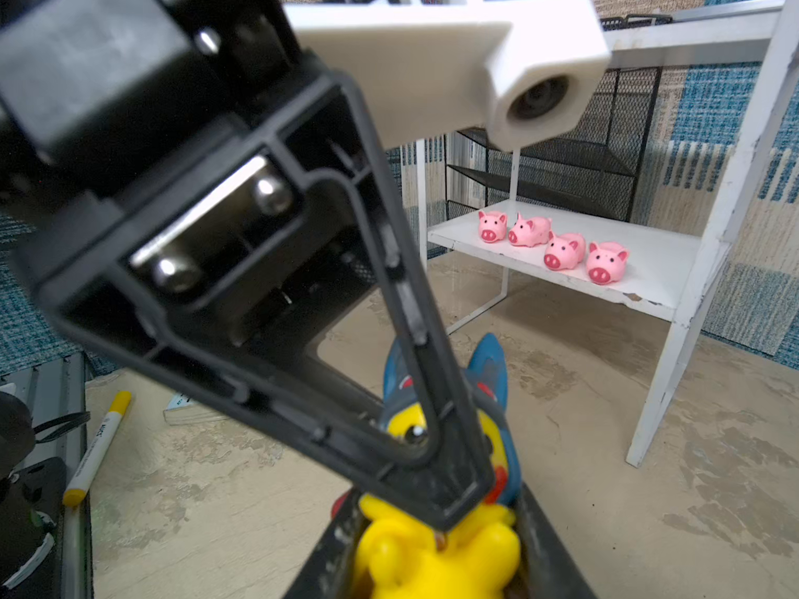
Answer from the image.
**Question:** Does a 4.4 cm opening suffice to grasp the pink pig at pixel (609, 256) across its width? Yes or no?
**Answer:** Yes

